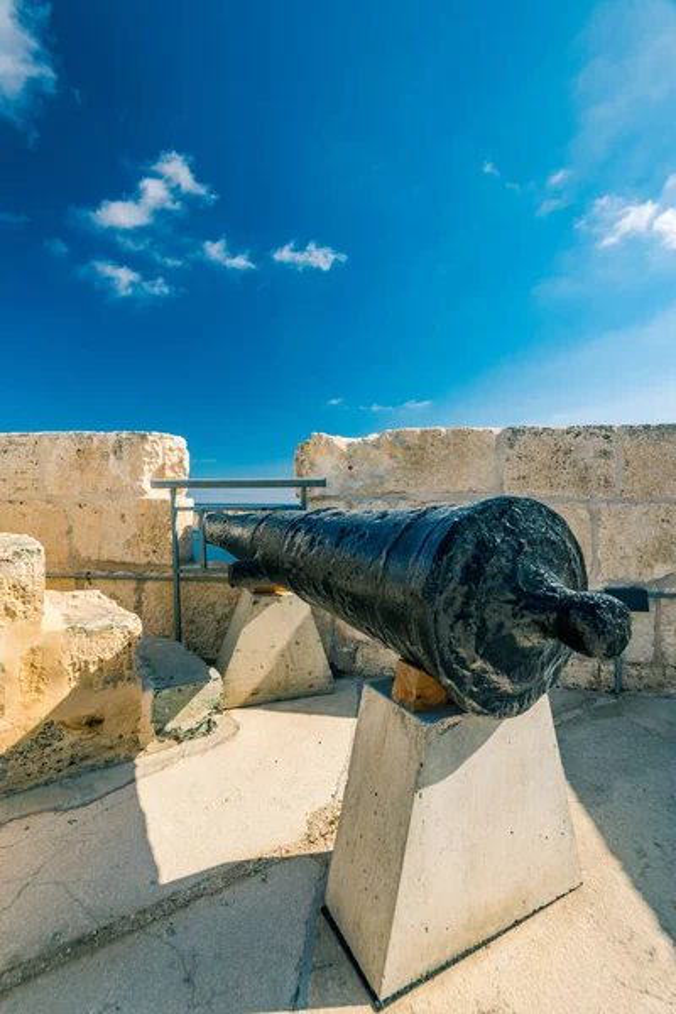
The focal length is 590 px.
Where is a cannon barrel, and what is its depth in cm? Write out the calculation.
Position in the image: (441, 588)
Edge pixels: (205, 524), (627, 636)
Span in pixels = sqrt((627 - 205)^2 + (636 - 524)^2) = 437 px
Physical span: about 95.9 cm
Distance = focal length * physical span / span in pixels = 590 * 95.9 / 437 = 129.5 cm
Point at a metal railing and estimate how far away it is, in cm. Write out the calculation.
Position in the image: (201, 509)
Edge pixels: (49, 577), (323, 479)
Span in pixels = sqrt((323 - 49)^2 + (577 - 479)^2) = 291 px
Physical span: about 185.2 cm
Distance = focal length * physical span / span in pixels = 590 * 185.2 / 291 = 375.5 cm
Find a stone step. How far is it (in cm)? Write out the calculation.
Position in the image: (178, 688)
Edge pixels: (152, 637), (201, 734)
Span in pixels = sqrt((201 - 152)^2 + (734 - 637)^2) = 109 px
Physical span: about 52.7 cm
Distance = focal length * physical span / span in pixels = 590 * 52.7 / 109 = 285.3 cm
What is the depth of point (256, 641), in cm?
330.2
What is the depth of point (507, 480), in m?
3.550
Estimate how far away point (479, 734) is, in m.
1.627
